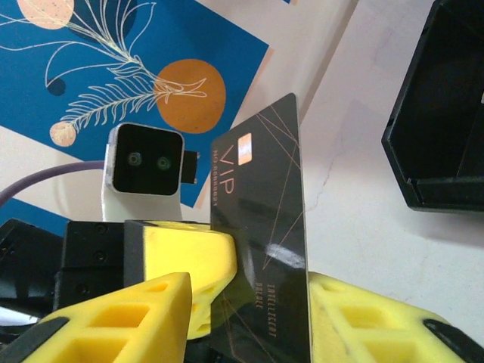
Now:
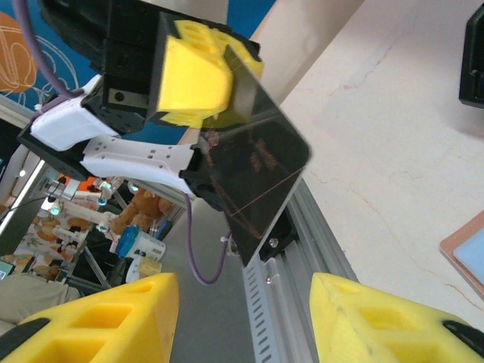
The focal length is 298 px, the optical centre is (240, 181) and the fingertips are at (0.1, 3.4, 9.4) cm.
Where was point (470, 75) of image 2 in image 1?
[407, 184]
